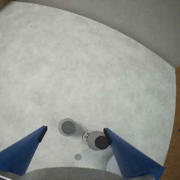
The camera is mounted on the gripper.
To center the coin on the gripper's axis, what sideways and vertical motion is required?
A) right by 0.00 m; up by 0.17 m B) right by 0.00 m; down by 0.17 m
B
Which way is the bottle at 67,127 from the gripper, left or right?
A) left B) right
A
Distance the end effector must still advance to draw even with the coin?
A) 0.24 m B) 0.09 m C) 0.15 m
C
